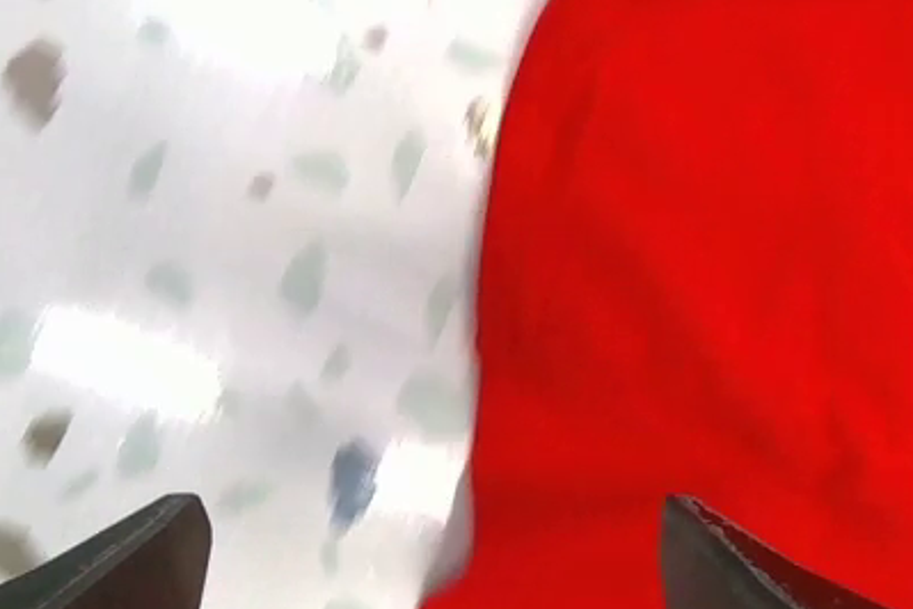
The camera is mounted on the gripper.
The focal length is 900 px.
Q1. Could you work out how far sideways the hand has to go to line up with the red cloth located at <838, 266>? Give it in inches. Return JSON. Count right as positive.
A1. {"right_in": 3.8}

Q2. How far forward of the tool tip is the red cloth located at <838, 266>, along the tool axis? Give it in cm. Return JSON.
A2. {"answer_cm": 8.2}

